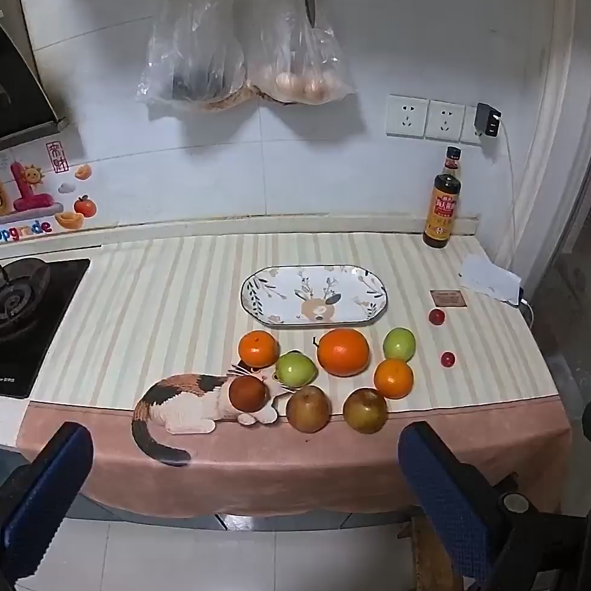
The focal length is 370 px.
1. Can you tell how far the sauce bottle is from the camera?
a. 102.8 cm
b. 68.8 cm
b. 68.8 cm
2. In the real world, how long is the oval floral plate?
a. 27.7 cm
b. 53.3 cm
a. 27.7 cm
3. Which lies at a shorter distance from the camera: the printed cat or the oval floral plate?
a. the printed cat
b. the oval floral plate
a. the printed cat
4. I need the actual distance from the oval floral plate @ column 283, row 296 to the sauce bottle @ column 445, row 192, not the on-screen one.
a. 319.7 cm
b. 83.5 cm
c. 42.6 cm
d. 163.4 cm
c. 42.6 cm
